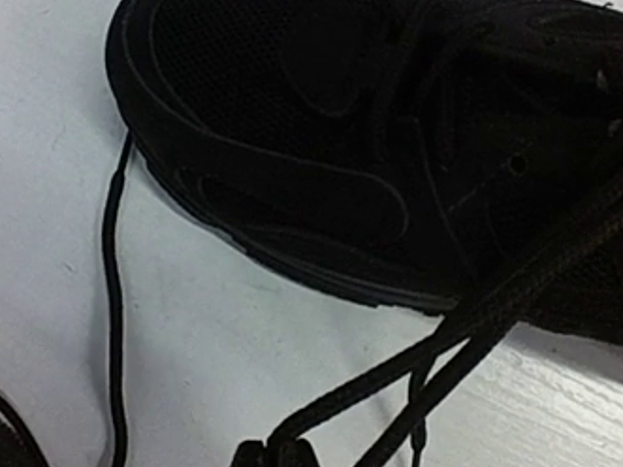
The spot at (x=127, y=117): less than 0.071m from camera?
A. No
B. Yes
A. No

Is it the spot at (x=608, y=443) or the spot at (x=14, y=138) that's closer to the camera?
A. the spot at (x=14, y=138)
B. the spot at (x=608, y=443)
B. the spot at (x=608, y=443)

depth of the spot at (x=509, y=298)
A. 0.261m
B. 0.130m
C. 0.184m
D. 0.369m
B. 0.130m

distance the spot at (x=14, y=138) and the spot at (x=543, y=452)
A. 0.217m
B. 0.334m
A. 0.217m

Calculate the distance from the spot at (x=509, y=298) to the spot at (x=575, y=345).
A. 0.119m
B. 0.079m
B. 0.079m

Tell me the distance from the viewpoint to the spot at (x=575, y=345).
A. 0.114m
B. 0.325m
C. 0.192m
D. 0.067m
C. 0.192m

